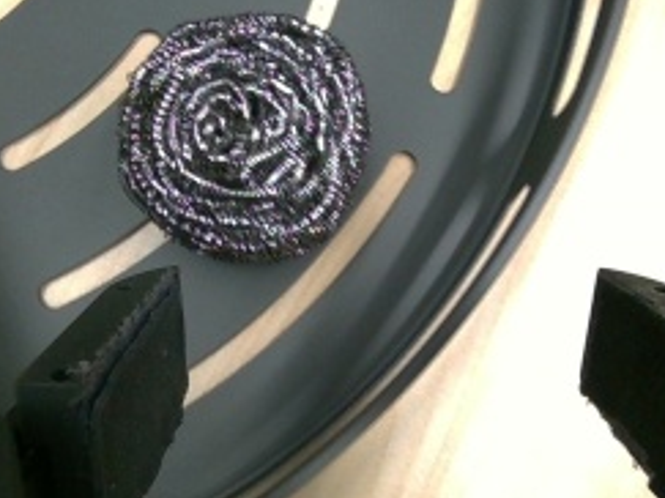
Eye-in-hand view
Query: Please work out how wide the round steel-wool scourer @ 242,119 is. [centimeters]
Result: Approx. 5.5 cm
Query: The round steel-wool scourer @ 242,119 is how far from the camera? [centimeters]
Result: Approx. 12.8 cm
